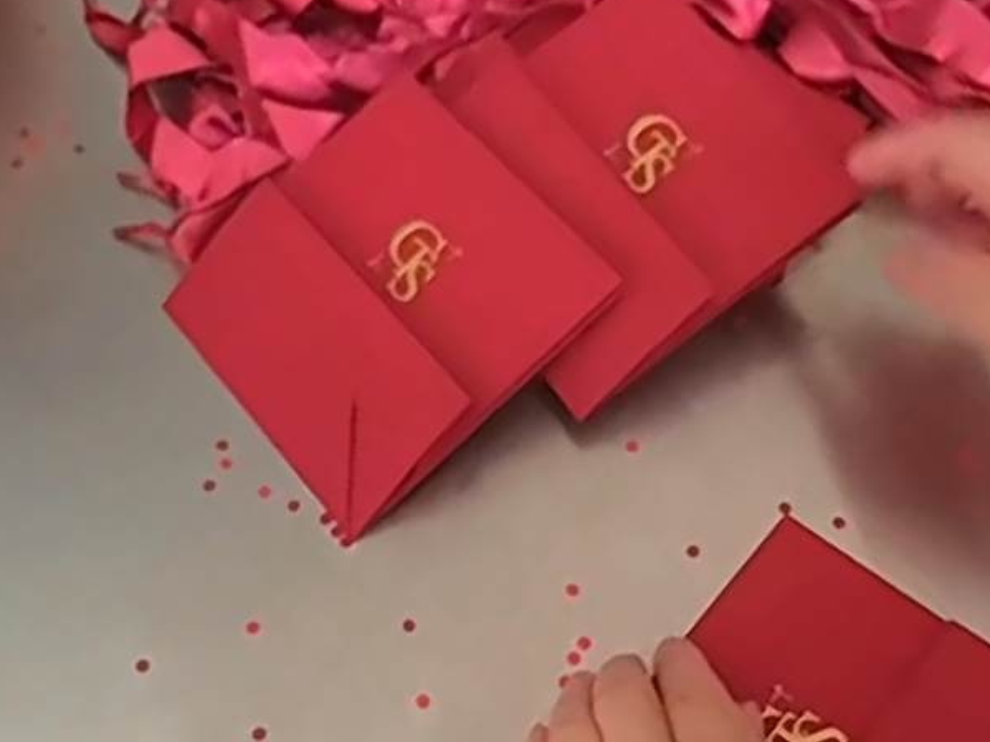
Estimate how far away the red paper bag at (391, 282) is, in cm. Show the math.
Edges: (252, 418), (516, 175)
True span ≈ 13.8 cm
Span in pixels = √((516 - 252)² + (418 - 175)²) = 359 px
Focal length ≈ 1130 px
Depth = focal length · true span / span in pixels = 1130 · 13.8 / 359 = 43.4 cm
